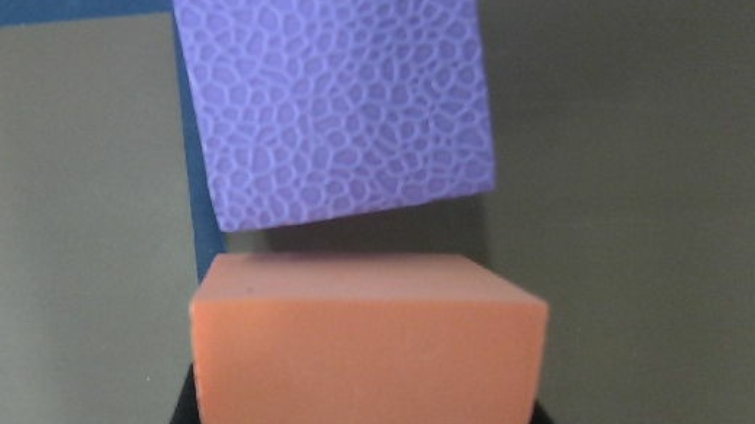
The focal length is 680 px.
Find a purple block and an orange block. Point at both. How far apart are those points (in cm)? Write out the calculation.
Purple block: at (327, 26), depth ~ 12.6 cm
Orange block: at (366, 382), depth ~ 11.8 cm
Gap across the image ~ 6.4 cm
Depth gap = 12.6 - 11.8 = 0.8 cm
Total distance = sqrt(gap across the image**2 + depth gap**2) = sqrt(6.4**2 + 0.8**2) = 6.4 cm
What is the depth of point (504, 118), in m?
0.199
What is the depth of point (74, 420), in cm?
22.6
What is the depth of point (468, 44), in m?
0.126
